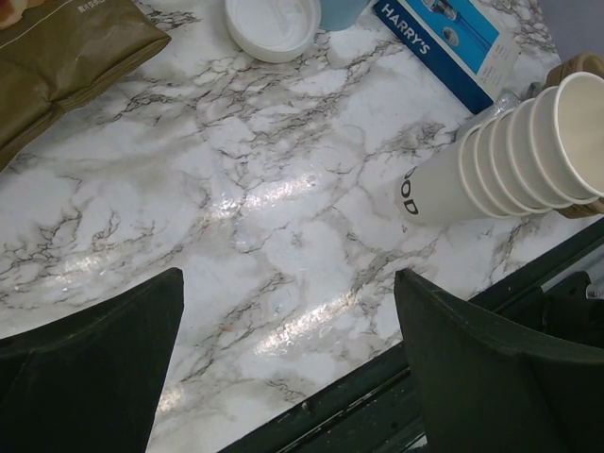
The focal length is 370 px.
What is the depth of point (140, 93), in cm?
32.7
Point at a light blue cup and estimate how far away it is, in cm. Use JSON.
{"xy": [338, 18], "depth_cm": 40.6}
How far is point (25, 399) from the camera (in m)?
0.065
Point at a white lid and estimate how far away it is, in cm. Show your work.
Pixel: (274, 30)
Endpoints: (229, 31), (316, 31)
Span in the image = 316 - 229 = 87 px
True span ≈ 8.6 cm
Distance from the camera = focal length · true span / span in the image = 370 · 8.6 / 87 = 36.6 cm
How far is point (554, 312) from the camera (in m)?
0.452
